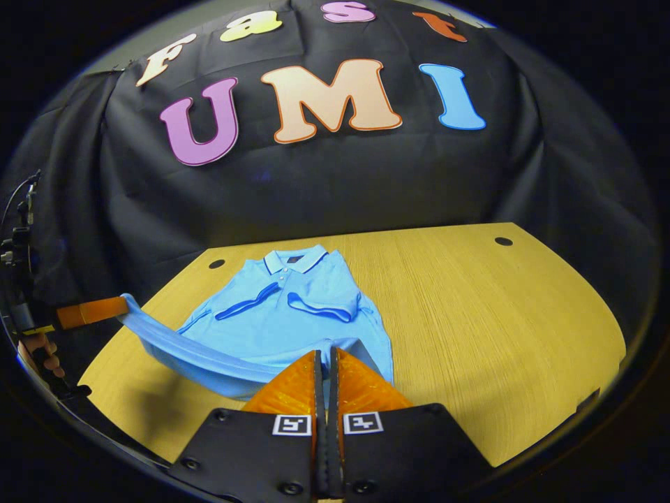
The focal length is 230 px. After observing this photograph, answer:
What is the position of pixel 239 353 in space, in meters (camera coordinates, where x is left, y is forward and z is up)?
(0.143, 0.284, -0.174)

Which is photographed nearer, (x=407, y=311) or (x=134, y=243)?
(x=407, y=311)

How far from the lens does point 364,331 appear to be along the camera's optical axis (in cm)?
30.8

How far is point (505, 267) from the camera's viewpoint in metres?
0.379

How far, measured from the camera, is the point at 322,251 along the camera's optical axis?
555mm

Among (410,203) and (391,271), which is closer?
(391,271)

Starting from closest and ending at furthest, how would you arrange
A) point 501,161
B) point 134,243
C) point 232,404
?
point 232,404 < point 501,161 < point 134,243

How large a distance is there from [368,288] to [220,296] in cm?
30.6

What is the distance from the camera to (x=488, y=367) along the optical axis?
20.0 cm

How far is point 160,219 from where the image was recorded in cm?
61.2

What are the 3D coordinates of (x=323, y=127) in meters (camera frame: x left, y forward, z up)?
(0.026, 0.512, 0.375)

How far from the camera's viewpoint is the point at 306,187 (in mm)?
600

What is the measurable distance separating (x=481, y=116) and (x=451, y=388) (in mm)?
787

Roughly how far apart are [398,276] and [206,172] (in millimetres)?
626

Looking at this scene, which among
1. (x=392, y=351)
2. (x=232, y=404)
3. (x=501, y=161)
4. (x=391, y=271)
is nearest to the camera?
(x=232, y=404)

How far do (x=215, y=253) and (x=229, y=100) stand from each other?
55.1 centimetres

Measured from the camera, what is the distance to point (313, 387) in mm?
94

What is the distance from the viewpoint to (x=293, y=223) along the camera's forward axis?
0.658m

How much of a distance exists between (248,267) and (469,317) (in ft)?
1.653

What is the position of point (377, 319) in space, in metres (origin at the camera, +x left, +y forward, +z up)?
(-0.067, 0.324, -0.117)

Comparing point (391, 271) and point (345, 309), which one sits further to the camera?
point (391, 271)

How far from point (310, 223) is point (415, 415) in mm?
630

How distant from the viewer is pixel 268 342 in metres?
0.305
